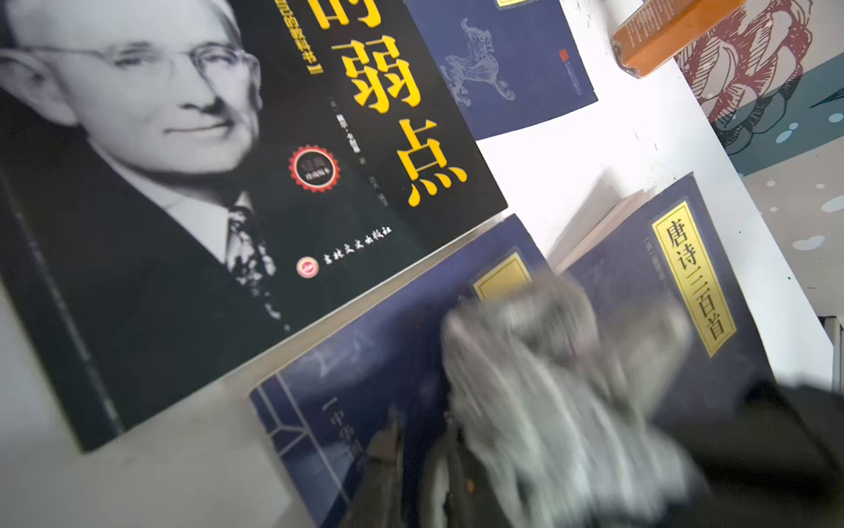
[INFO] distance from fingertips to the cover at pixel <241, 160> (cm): 9.8
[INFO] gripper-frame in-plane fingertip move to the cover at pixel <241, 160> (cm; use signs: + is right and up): (-5.6, 7.2)
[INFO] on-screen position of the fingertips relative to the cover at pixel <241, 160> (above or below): below
